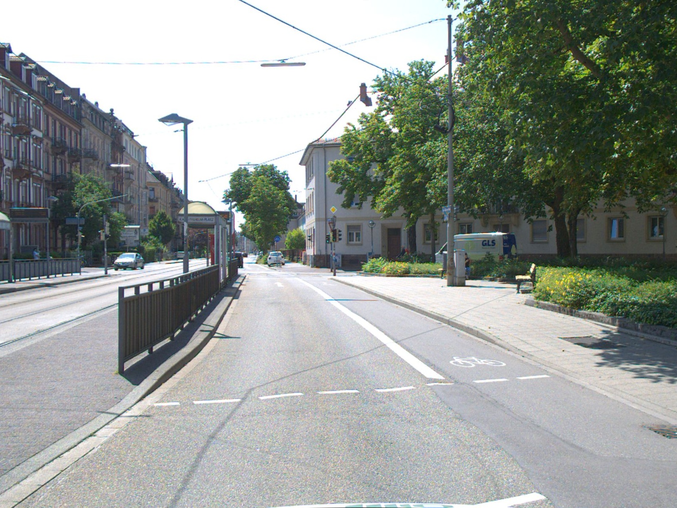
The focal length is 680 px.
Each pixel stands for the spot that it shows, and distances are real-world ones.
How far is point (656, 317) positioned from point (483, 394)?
579 centimetres

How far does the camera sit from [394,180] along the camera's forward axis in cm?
4136

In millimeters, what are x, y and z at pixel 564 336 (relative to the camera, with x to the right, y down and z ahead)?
(4102, 1423, 12276)

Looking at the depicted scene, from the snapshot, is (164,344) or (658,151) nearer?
(164,344)

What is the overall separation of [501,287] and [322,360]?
48.6 feet

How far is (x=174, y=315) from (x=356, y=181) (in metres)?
42.7

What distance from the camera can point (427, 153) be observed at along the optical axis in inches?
1356

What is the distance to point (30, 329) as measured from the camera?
13745 millimetres

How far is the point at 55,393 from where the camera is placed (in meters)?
7.16

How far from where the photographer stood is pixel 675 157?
12.2m

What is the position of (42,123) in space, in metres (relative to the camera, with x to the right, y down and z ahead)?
(-29.13, -12.20, 68.31)

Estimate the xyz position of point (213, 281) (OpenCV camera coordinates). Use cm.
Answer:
(-359, 75, 1974)

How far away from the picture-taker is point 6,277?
30.6 meters

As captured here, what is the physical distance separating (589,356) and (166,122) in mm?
9275

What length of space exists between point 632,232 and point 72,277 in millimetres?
35519

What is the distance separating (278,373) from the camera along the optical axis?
29.0ft

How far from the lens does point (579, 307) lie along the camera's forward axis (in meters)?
14.8

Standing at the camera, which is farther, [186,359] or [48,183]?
[48,183]

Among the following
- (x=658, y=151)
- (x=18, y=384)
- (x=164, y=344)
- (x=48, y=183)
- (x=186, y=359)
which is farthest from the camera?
(x=48, y=183)

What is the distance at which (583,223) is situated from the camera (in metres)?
49.1

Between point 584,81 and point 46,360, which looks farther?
point 584,81

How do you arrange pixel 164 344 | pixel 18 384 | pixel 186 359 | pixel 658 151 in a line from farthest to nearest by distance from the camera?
pixel 658 151, pixel 164 344, pixel 186 359, pixel 18 384

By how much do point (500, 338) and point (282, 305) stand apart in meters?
8.71
